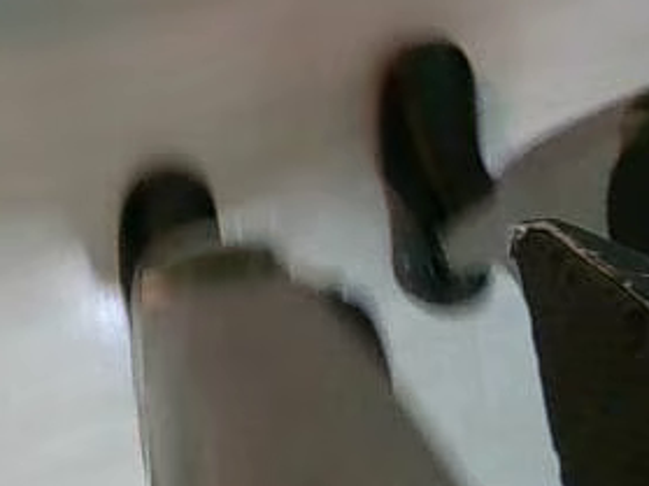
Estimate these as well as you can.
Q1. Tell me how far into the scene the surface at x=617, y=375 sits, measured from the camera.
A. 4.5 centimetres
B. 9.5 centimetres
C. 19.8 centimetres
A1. B.

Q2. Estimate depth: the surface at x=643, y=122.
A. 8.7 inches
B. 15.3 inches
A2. B.

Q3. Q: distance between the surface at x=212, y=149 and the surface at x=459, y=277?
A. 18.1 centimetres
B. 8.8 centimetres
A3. A.

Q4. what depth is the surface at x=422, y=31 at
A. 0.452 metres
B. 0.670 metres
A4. B.

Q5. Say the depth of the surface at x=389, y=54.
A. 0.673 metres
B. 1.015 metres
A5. A.

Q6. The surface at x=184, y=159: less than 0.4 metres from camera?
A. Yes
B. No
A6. B.

